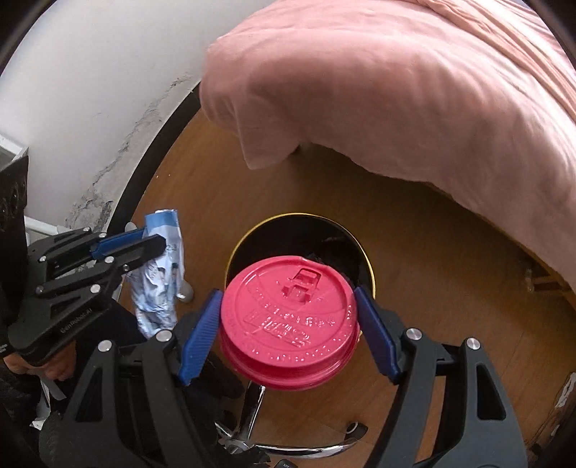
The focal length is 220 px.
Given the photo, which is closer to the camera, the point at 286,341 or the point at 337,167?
the point at 286,341

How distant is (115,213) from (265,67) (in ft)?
3.11

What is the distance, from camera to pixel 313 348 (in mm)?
92

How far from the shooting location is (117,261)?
113mm

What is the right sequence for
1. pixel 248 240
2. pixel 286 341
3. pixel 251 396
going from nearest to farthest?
pixel 286 341 → pixel 248 240 → pixel 251 396

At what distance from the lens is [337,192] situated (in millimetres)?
604

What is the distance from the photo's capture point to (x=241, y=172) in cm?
70.9

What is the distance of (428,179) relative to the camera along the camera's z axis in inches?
11.23

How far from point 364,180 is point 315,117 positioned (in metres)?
0.37

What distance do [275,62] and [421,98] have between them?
6.68 inches

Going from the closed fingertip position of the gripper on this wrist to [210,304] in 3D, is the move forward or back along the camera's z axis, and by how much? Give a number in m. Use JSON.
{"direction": "back", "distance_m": 0.030}

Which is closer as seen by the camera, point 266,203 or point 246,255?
point 246,255

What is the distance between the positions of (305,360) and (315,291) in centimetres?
4.3

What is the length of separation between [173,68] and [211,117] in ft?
2.07

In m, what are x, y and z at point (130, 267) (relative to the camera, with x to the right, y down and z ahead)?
(-0.108, 0.021, 0.120)

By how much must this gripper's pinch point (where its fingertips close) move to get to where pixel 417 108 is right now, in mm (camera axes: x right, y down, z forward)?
(132, -172, 45)

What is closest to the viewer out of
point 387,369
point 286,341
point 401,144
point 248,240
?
point 387,369

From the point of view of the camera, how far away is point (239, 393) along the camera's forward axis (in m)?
0.53

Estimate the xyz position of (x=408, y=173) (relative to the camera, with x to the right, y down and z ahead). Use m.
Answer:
(0.183, -0.098, 0.295)

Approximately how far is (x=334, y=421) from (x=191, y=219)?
2.646ft

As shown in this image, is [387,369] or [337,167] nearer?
[387,369]

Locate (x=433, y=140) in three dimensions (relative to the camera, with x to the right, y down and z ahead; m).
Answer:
(0.170, -0.115, 0.202)

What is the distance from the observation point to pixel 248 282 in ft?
0.41

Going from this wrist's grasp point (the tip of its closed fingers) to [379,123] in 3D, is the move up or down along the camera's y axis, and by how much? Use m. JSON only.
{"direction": "up", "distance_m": 0.172}

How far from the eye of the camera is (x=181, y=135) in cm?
86.7

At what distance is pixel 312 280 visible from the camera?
128mm

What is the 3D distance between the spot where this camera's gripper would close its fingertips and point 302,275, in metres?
0.01
